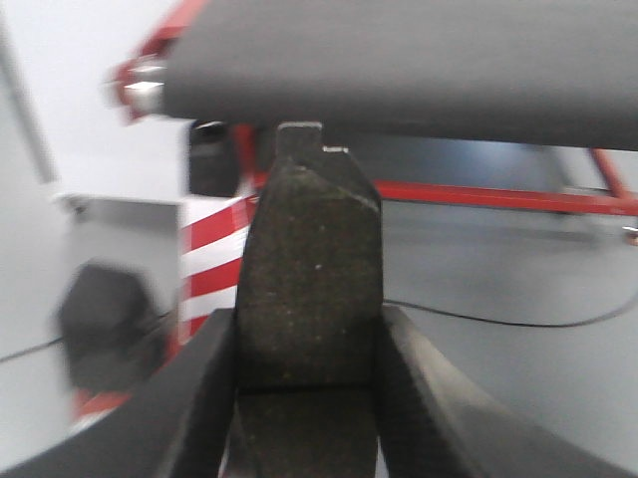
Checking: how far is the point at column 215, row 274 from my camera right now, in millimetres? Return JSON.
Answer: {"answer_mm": 1031}
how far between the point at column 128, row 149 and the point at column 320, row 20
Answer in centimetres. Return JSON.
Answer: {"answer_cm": 79.6}
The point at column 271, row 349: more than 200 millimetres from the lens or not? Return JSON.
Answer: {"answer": false}
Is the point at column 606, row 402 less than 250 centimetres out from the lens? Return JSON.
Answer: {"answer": true}
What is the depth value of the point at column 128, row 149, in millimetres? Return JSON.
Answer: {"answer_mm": 1424}
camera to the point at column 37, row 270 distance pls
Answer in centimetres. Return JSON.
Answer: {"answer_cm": 150.0}
